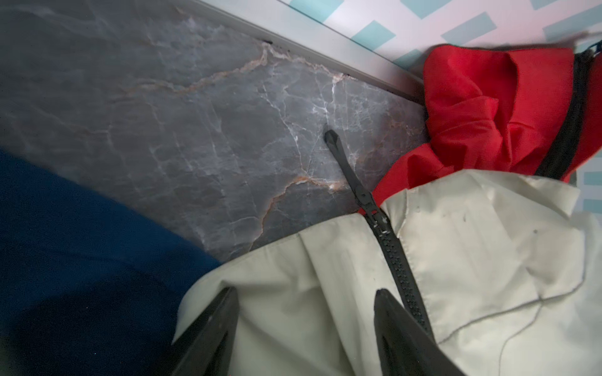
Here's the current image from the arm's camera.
Input: Calculate the gripper-frame translation, excluding approach, that aligns the gripper with the zipper at (377, 220).
Output: 1.8 inches right, 0.4 inches up
Input: What forward distance along the gripper's axis separates the fingertips from the zipper at (377, 220)?
Output: 1.7 inches
